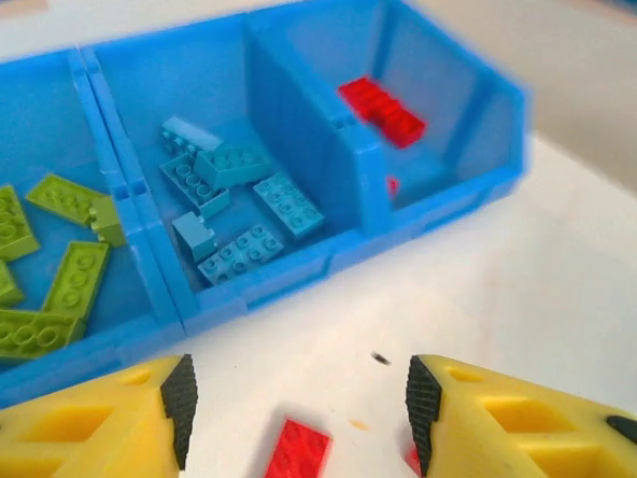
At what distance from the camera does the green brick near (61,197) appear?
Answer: The camera depth at the green brick near (61,197) is 14.4 inches.
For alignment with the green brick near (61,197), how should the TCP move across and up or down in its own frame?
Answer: Aligning the claw with the green brick near (61,197) in the gripper's own frame takes 8.1 inches to the left and 2.7 inches down.
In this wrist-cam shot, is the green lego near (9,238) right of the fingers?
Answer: Nope
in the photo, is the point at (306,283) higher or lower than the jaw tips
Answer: The point at (306,283) is higher in the photo.
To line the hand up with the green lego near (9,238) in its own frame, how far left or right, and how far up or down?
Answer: The alignment correction needed for the green lego near (9,238) in the gripper's frame is 8.9 inches to the left and 3.3 inches down.
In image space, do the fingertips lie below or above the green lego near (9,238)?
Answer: In the image, the fingertips are below the green lego near (9,238).
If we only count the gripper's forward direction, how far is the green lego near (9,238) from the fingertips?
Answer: Along the gripper's pointing direction, the green lego near (9,238) lies ahead of the fingertips by 8.6 inches.
